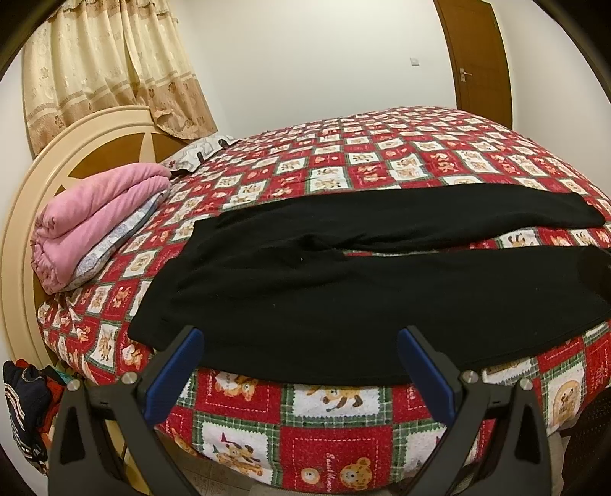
Operator: please estimate depth for the pants seen at (343, 290)
Robot: 9.2 in.
Operator: Report the depth value at the bedspread seen at (382, 152).
Robot: 22.3 in.
Operator: distance from camera to the surface at (223, 150)?
Robot: 47.3 in.
Operator: Ranking the surface at (109, 237) and the surface at (217, 104) by distance from the camera, which comes out farther?
Robot: The surface at (217, 104).
Operator: Is the gap between the camera and the surface at (414, 142) smaller than 17 in? (Y/N)
Robot: N.
Operator: Determine whether the surface at (359, 106) is positioned farther from the camera than the surface at (491, 342). (Y/N)
Robot: Y.
Operator: Tell me the distance from the viewpoint to the surface at (333, 227).
Robot: 12.3 in.
Operator: Can you estimate how far the bedspread seen at (382, 152) is from the pants seen at (343, 290)?
Robot: 19.7 in.
